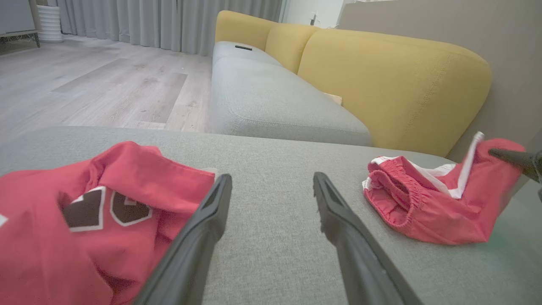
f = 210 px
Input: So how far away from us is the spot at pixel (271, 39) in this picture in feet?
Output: 7.7 feet
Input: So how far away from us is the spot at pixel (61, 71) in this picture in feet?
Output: 4.9 feet
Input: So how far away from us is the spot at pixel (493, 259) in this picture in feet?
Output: 0.9 feet
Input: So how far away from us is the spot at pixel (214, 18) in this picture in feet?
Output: 10.0 feet
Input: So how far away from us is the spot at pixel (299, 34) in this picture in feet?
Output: 5.3 feet
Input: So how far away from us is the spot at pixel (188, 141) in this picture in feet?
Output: 1.2 feet
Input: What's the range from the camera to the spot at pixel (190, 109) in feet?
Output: 4.6 feet
